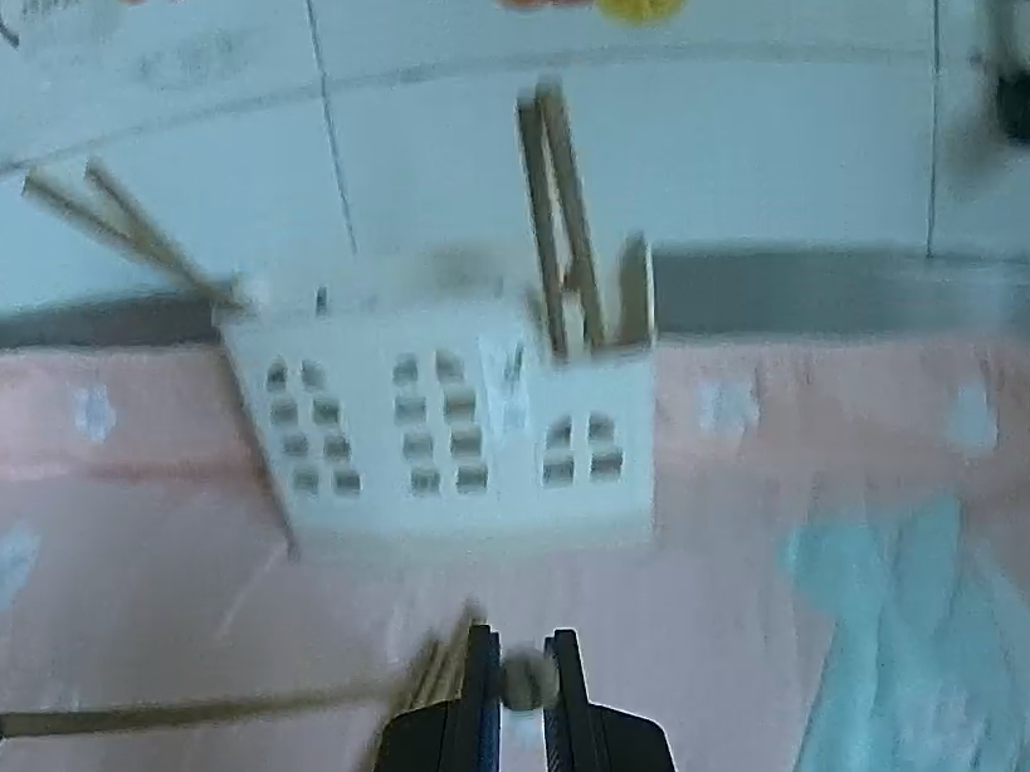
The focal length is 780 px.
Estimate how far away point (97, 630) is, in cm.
36.8
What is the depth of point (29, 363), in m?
0.48
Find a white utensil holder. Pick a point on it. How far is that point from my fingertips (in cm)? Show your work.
Where the fingertips would meet: pixel (517, 671), depth ≈ 12.9 cm
White utensil holder: pixel (411, 411), depth ≈ 34.0 cm
Ahead = object depth - fingertip depth = 34.0 - 12.9 = 21.1 cm
Right of the fingertips ≈ -4.5 cm
Down from the fingertips ≈ -5.7 cm
Distance = √(ahead² + right² + down²) = √(21.1² + (-4.5)² + (-5.7)²) = 22.3 cm
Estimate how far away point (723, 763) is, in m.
0.27
